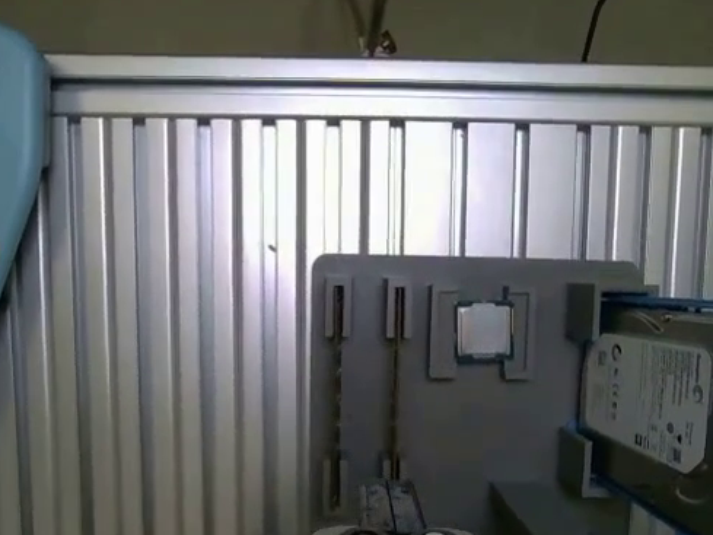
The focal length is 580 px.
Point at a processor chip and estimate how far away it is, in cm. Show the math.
Position in the image: (484, 331)
Opposite edges: (484, 302), (484, 359)
Apparent size = 359 - 302 = 57 px
Real size ≈ 3.5 cm
Distance from the camera = focal length · real size / apparent size = 580 · 3.5 / 57 = 35.6 cm
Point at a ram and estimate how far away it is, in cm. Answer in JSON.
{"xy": [397, 398], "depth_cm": 36.2}
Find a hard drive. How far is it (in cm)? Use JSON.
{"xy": [671, 405], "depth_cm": 27.4}
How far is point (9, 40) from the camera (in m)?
0.31
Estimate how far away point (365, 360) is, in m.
0.36
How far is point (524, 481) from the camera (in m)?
0.37
